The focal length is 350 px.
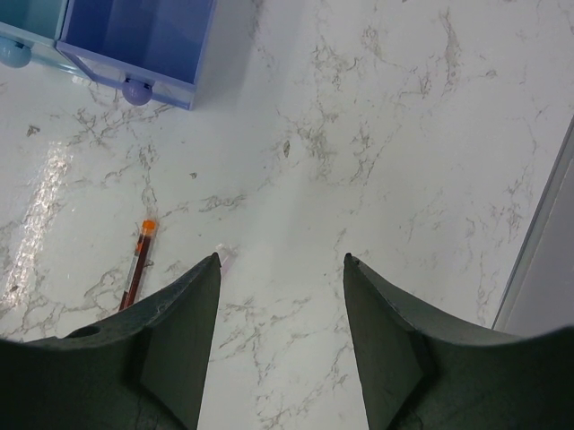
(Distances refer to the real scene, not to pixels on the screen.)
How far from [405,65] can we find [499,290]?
0.834 ft

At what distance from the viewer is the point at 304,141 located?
303 mm

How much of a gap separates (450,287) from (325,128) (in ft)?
0.681

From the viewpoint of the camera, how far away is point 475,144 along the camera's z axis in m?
0.344

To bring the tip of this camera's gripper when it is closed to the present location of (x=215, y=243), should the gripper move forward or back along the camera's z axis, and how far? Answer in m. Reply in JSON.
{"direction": "forward", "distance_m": 0.147}

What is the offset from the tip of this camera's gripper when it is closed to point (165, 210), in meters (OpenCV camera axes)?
(-0.095, -0.025, 0.135)

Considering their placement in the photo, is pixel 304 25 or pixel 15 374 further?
pixel 304 25

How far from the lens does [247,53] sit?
0.284 metres

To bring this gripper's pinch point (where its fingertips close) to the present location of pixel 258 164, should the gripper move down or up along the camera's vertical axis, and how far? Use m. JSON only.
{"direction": "up", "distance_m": 0.064}

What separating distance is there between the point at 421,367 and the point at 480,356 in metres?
0.021

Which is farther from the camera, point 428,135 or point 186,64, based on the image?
point 428,135

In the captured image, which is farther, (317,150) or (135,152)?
(317,150)

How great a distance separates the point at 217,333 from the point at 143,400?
0.248 m

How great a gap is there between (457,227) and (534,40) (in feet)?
0.658

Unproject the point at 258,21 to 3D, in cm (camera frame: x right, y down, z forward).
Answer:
(-2.2, -15.8, 28.3)

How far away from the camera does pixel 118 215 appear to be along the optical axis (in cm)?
27.6

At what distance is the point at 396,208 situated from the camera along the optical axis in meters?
0.332

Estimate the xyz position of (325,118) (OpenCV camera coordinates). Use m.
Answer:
(0.035, -0.085, 0.305)

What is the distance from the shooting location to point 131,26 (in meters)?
0.259

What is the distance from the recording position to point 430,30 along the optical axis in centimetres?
31.8

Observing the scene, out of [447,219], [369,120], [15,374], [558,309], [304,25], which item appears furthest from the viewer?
[558,309]

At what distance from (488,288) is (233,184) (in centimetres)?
28.8

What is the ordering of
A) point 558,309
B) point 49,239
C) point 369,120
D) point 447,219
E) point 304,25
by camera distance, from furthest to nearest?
point 558,309 > point 447,219 > point 369,120 > point 304,25 > point 49,239

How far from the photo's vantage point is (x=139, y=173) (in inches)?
10.85

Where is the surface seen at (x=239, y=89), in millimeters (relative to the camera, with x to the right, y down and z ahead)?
(-37, -103, 286)

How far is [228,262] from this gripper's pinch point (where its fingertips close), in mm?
160

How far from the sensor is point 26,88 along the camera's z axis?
0.251m
